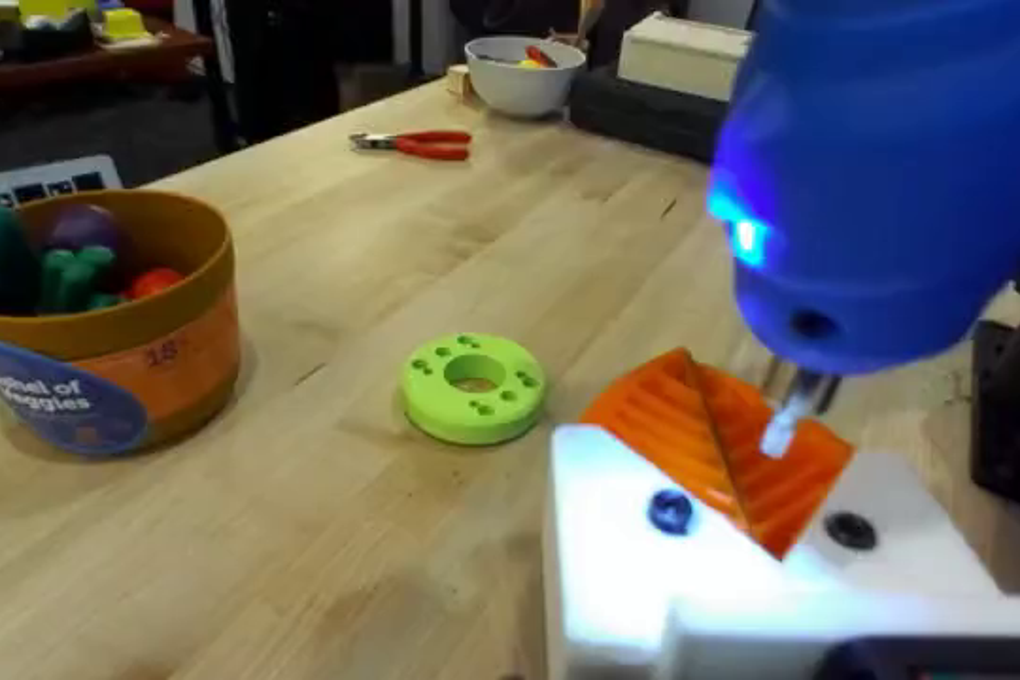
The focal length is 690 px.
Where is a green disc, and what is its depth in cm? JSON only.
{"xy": [473, 380], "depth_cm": 44.1}
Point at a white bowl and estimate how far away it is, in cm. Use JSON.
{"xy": [522, 91], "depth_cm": 82.5}
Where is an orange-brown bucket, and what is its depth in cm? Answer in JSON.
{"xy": [112, 376], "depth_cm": 33.5}
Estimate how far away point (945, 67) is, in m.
0.072
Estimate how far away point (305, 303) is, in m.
0.508
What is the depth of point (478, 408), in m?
0.398
